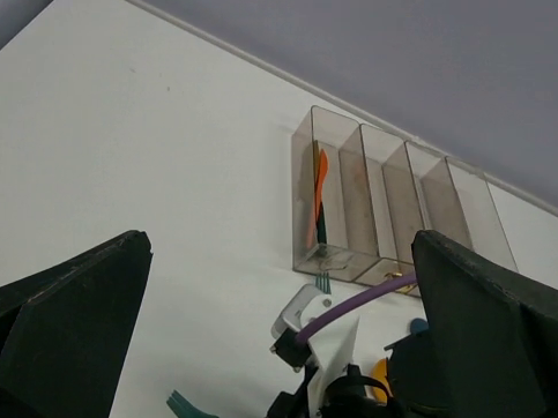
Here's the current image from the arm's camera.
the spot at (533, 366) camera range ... 0.074 m
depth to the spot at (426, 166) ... 0.699 m
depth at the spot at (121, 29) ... 0.613 m
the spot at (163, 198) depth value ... 0.498 m
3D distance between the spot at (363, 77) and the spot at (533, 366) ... 0.700 m
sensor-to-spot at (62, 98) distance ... 0.511 m
